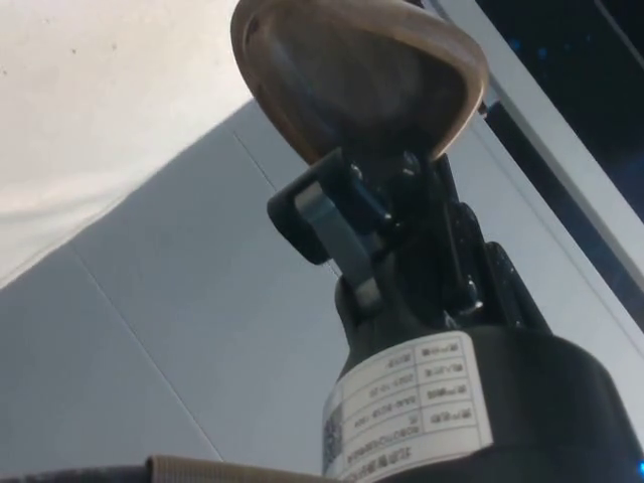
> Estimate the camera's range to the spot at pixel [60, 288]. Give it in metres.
1.250
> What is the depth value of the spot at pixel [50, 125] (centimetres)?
41.0
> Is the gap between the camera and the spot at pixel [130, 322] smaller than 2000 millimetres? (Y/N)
Y
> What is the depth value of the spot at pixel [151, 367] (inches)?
51.2
